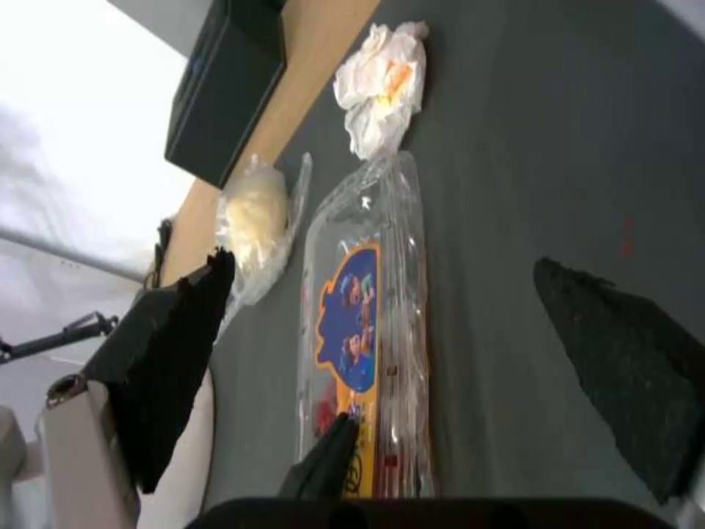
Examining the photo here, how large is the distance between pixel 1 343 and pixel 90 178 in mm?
330

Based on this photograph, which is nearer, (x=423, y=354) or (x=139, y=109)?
(x=423, y=354)

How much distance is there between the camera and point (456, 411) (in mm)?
188

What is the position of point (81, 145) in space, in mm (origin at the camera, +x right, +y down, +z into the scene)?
(-551, -180, 713)

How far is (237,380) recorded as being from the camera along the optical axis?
1.229ft

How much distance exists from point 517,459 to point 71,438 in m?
0.166

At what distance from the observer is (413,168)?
0.230m

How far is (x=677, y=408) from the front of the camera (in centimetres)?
6.9

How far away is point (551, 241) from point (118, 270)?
1097 millimetres

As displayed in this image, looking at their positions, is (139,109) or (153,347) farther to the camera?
(139,109)

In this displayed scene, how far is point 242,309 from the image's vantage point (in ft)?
1.329

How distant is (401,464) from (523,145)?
0.471 feet

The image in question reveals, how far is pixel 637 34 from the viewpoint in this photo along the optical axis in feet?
0.536

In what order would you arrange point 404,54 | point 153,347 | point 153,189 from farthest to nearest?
point 153,189, point 404,54, point 153,347

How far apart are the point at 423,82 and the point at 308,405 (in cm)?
19.3

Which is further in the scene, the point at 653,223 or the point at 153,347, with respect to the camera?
the point at 653,223

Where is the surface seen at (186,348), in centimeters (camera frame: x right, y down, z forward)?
(-4.2, 1.6, 8.9)

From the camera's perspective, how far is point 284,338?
327mm

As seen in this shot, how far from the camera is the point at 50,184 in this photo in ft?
2.511

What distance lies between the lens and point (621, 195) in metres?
0.153

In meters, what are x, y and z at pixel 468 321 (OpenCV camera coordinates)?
(0.063, 0.024, 0.195)

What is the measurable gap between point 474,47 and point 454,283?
12.3 centimetres

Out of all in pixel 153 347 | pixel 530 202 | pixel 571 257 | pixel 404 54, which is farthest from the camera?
pixel 404 54
